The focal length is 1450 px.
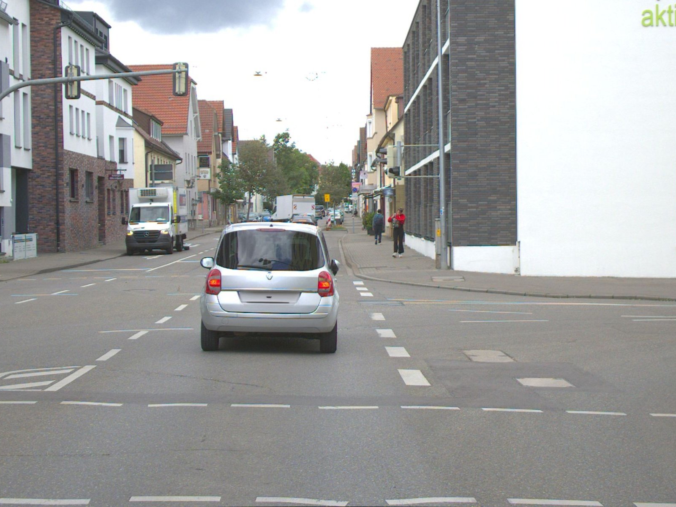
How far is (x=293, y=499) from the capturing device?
27.2 feet

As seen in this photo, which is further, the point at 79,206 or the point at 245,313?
the point at 79,206

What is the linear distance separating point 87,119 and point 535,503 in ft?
189

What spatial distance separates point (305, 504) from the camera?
26.6 feet

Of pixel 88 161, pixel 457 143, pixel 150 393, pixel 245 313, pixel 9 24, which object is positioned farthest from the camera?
pixel 88 161

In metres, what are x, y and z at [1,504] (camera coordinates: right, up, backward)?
(-1.86, -1.38, -7.99)

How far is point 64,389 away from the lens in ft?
44.3

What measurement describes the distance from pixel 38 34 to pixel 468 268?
2814 cm

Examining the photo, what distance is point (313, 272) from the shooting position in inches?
661

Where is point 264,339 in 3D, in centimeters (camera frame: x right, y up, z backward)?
(-87, -101, -1708)

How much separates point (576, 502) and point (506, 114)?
104 feet

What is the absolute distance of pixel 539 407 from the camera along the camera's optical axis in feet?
41.4

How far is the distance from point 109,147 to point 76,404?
58556 mm

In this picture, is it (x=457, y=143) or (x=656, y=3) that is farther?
(x=457, y=143)

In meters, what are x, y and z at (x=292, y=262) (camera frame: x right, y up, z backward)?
(-0.53, -0.10, -16.67)

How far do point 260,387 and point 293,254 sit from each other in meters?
3.18

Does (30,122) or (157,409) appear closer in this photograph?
(157,409)

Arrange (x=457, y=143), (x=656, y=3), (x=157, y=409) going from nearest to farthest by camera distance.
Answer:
(x=157, y=409) → (x=656, y=3) → (x=457, y=143)

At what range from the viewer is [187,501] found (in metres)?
8.18

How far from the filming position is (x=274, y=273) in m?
16.6

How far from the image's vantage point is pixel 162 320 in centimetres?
2297

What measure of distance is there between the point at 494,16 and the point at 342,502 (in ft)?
106

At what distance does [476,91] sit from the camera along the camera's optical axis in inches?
1548
